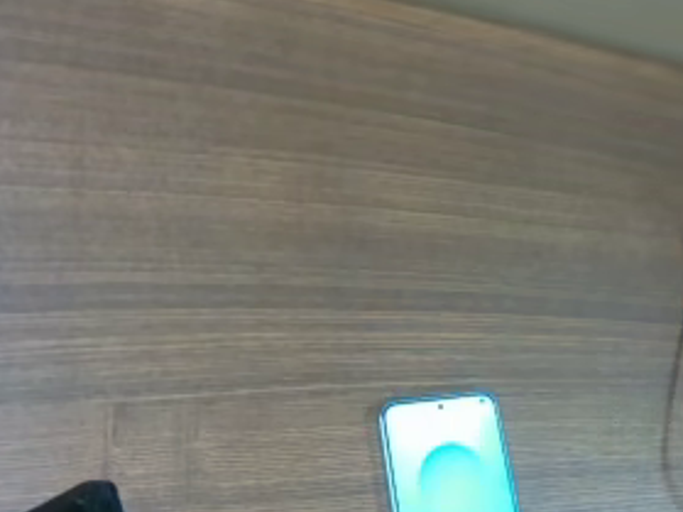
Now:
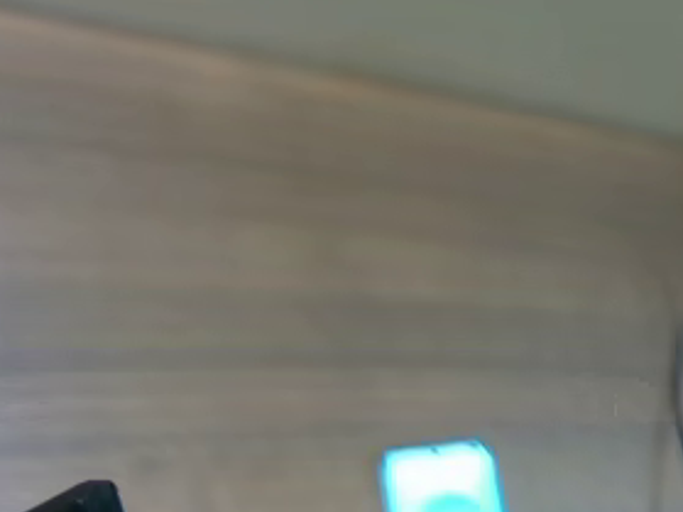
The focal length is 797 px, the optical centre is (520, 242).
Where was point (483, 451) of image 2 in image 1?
[487, 402]
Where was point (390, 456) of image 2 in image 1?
[391, 407]
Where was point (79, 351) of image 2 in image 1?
[49, 290]
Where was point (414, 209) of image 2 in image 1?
[416, 136]
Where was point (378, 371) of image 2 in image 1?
[376, 313]
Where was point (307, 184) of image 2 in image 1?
[299, 107]
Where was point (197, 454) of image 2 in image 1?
[181, 402]
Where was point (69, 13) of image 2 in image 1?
out of view
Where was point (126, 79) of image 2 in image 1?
out of view
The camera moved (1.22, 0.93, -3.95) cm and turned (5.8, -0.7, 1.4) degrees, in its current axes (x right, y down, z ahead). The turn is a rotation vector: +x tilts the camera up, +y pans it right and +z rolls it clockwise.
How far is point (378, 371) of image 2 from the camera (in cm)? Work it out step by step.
Same point in image 1: (376, 313)
Lens distortion: small
With the camera's turn undone = (376, 313) rotated by (-5.8, 0.7, -1.4) degrees = (387, 399)
Disparity in y = 399 − 371 = 28 px
Pixels from centre = 399 − 242 = 157 px
Depth = (focal length × move down − pixels from centre × move ahead) / disparity = (797 × 0.93 − 157 × (-3.95)) / 28 = (741.21 − (-620.15)) / 28 = 1361.36 / 28 = 48.6 cm
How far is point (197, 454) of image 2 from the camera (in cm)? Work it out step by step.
Same point in image 1: (181, 402)
Lens distortion: small
With the camera's turn undone = (181, 402) rotated by (-5.8, 0.7, -1.4) degrees = (189, 495)
Disparity in y = 495 − 454 = 41 px
Pixels from centre = 495 − 242 = 253 px
Depth = (focal length × move down − pixels from centre × move ahead) / disparity = (797 × 0.93 − 253 × (-3.95)) / 41 = (741.21 − (-999.35)) / 41 = 1740.56 / 41 = 42.5 cm
